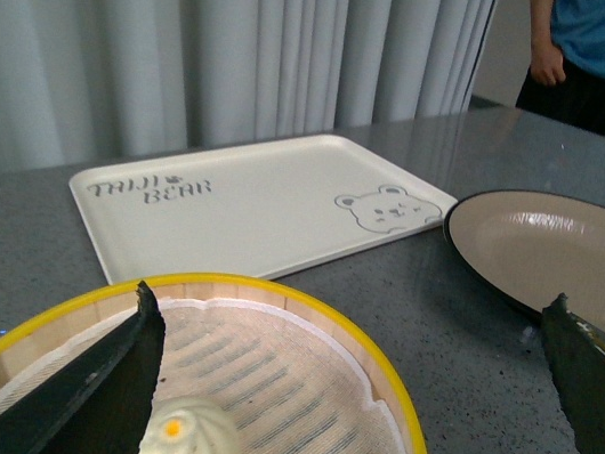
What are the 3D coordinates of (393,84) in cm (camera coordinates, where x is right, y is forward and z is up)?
(16.1, 80.2, 25.2)

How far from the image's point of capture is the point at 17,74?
50.9 cm

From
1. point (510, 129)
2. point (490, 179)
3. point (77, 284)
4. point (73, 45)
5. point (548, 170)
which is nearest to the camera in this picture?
point (77, 284)

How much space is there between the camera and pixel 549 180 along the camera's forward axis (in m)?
0.65

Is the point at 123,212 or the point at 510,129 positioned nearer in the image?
the point at 123,212

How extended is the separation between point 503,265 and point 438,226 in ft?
0.34

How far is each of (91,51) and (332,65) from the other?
1.120ft

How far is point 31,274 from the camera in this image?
0.38m

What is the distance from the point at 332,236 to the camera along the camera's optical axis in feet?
1.52

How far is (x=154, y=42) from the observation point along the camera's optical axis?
0.55m

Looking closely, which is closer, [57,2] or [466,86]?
[57,2]

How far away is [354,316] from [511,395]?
123 millimetres

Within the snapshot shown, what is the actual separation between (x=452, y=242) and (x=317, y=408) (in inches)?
7.51

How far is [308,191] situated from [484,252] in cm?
22.6

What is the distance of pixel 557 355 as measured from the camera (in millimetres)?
94

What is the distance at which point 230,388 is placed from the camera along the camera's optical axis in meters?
0.26

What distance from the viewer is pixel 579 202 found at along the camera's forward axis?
0.46 m

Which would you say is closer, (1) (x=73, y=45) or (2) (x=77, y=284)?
(2) (x=77, y=284)

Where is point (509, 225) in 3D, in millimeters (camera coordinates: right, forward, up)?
(207, 452, 2)

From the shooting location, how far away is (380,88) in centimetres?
81.8

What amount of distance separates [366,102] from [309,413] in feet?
2.06

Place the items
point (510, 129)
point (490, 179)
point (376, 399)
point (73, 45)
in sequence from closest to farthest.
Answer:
point (376, 399) → point (73, 45) → point (490, 179) → point (510, 129)

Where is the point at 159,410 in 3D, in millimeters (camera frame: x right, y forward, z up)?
(-65, 206, -83)
